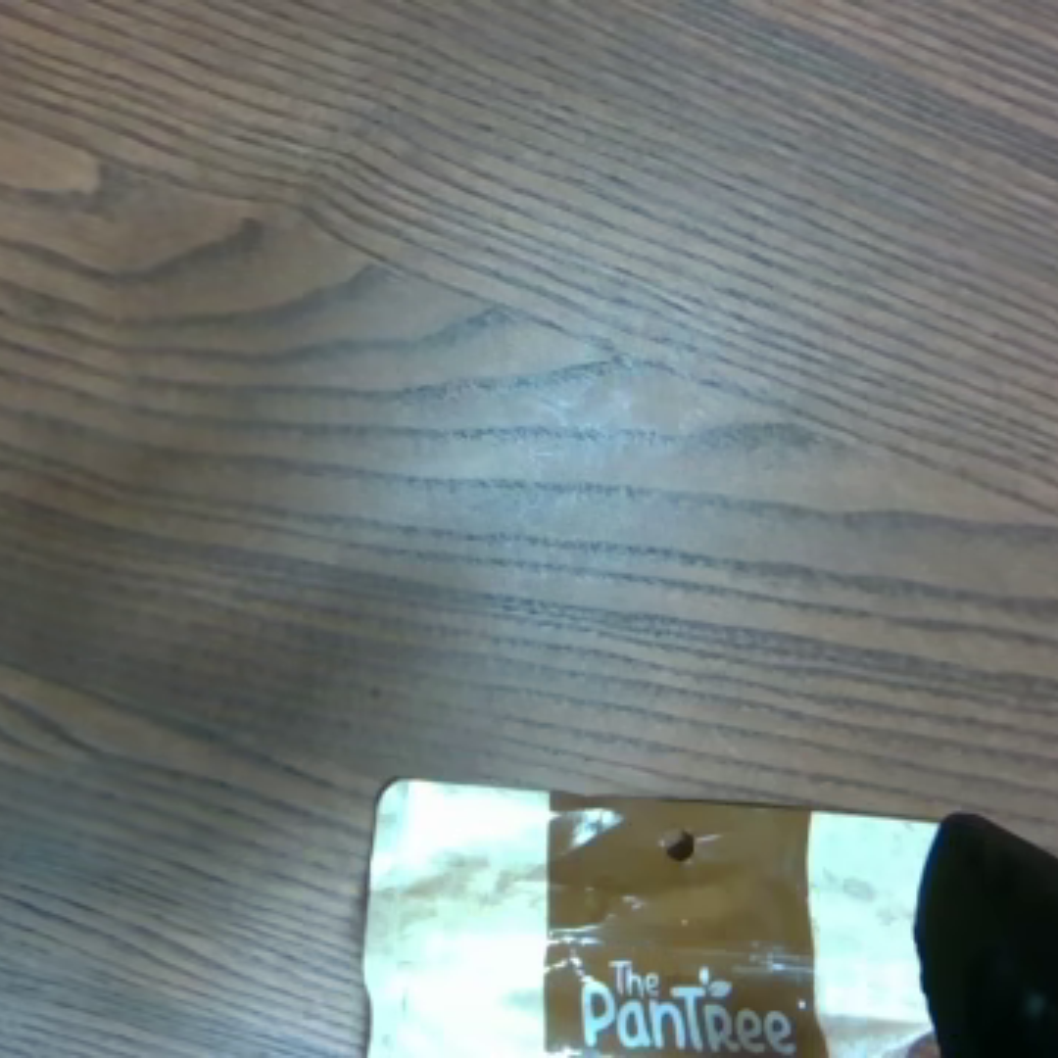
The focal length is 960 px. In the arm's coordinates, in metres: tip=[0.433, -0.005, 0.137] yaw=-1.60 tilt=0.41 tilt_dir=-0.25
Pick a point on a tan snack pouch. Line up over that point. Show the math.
Tan snack pouch: pixel (603, 927)
Spot straight below the gripper: (342, 632)
Offset right in the picture ≈ 0.070 m
Offset up in the picture ≈ -0.080 m
Picture right, in the arm's axes = (cos(yaw), sin(yaw)) = (cos(-1.60), sin(-1.60)) = (-0.029, -1.000)
Picture up, in the arm's axes = (-sin(yaw), cos(yaw)) = (1.000, -0.029)
Move = offset right · picture right + offset up · picture up = 0.070 · (-0.029, -1.000) + (-0.080) · (1.000, -0.029) = (-0.082, -0.068) m
Target = tip + move = (0.433, -0.005) + (-0.082, -0.068) = (0.351, -0.073) m
Length of the move = √((-0.082)² + (-0.068)²) = 0.107 m
Lined up already (within 0.02 m)? 0.107 ≥ 0.02, so no
